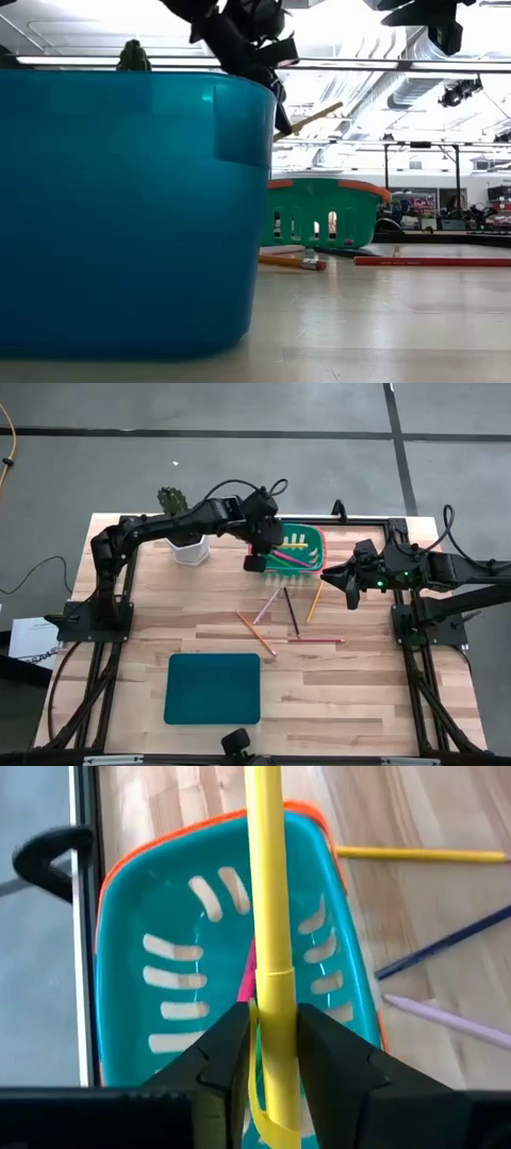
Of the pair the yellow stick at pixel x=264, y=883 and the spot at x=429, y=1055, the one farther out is the spot at x=429, y=1055.
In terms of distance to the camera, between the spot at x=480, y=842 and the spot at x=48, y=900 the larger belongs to the spot at x=48, y=900.
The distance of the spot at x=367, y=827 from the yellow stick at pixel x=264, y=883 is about twenty-four centimetres.
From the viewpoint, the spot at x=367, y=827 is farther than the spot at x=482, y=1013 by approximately six centimetres.
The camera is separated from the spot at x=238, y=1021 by nine centimetres.
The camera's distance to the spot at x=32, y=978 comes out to one hundred forty-eight centimetres.
